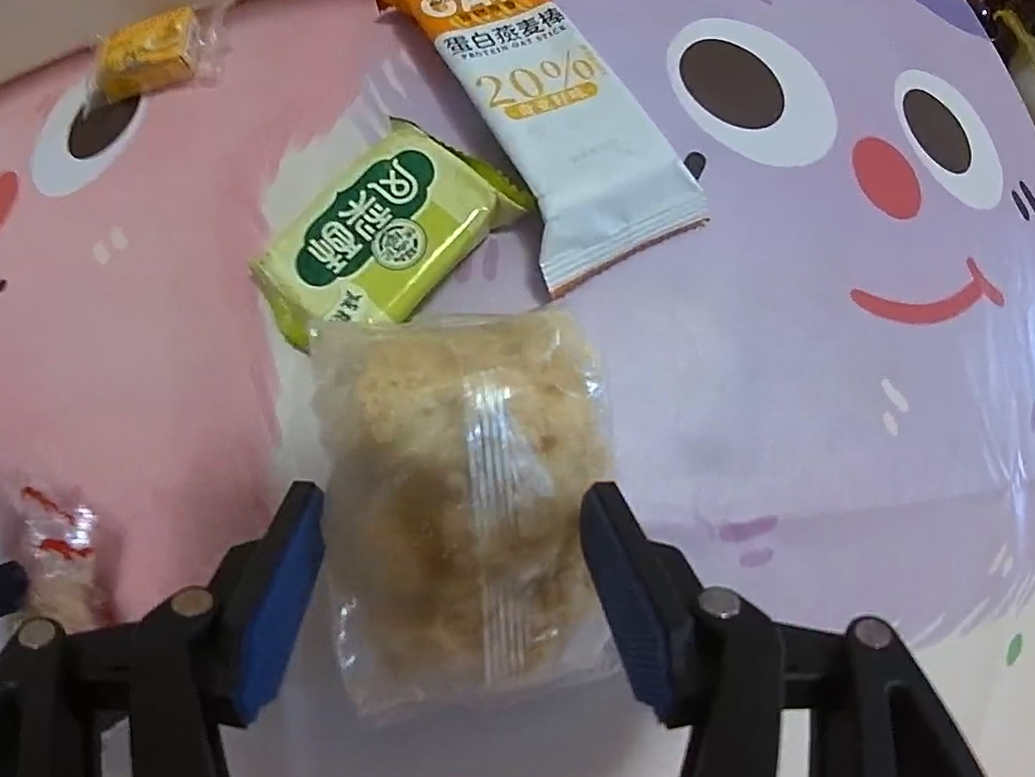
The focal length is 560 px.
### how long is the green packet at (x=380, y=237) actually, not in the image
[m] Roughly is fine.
It's 0.07m long.

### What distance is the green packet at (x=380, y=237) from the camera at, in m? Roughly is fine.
Roughly 0.14m.

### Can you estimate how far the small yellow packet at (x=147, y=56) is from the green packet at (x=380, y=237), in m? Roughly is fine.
It's about 0.13m.

